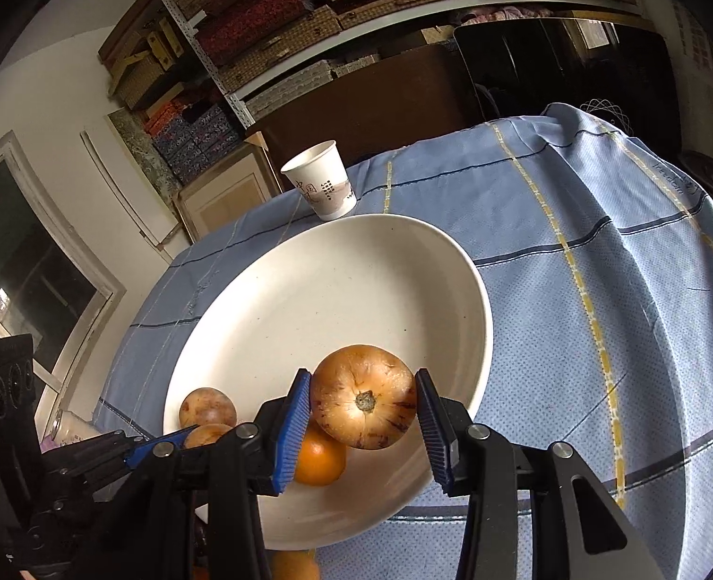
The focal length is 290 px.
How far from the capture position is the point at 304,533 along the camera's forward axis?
94 millimetres

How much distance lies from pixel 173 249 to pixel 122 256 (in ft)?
1.055

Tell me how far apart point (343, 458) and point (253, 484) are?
7.6 cm

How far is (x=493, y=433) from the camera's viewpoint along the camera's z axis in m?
0.073

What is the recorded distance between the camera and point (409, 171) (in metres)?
0.347

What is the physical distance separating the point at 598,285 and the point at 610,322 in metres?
0.030

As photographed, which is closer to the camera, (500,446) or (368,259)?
(500,446)

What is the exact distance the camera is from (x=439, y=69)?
783 mm

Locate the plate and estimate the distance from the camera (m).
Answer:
(324, 288), 0.251 m

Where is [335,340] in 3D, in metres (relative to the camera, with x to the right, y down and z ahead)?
(-0.015, 0.036, 0.207)

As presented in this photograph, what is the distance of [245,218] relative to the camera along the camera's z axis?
1.667 ft

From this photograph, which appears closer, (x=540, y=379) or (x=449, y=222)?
(x=540, y=379)

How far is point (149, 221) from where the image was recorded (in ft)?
4.000

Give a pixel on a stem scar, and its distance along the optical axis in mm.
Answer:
(362, 397), 109 mm

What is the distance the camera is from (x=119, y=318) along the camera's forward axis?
1.024 meters

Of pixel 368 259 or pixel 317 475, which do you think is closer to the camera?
pixel 317 475

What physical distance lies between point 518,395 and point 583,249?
0.121 meters

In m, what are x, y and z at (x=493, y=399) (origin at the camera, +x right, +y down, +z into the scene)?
(0.072, 0.057, 0.133)

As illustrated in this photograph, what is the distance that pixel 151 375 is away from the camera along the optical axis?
0.308 meters
